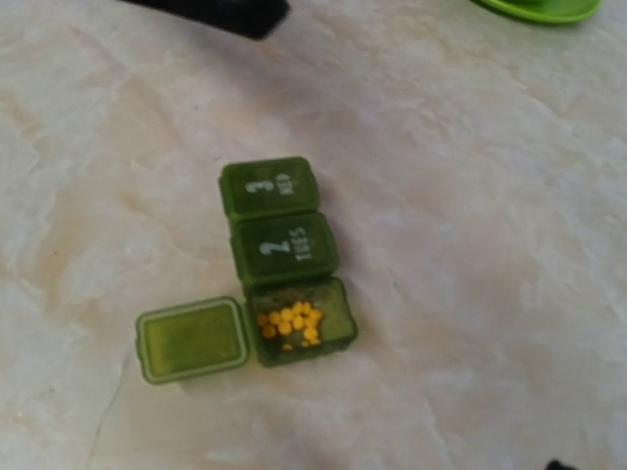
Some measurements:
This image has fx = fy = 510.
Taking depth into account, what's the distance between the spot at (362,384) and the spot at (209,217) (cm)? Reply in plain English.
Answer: The vector from the spot at (362,384) to the spot at (209,217) has a length of 10.3 centimetres.
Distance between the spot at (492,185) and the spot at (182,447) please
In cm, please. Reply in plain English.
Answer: Between the spot at (492,185) and the spot at (182,447), the distance is 20.2 centimetres.
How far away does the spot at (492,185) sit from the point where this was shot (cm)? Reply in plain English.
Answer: Measured from the camera, the spot at (492,185) is 26.9 centimetres away.
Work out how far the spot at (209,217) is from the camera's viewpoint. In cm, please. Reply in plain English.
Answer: The z-distance from the camera to the spot at (209,217) is 23.7 centimetres.
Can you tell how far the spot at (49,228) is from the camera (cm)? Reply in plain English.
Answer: Measured from the camera, the spot at (49,228) is 22.3 centimetres away.
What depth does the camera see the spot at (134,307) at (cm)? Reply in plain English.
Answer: From the lens, the spot at (134,307) is about 21.0 centimetres away.
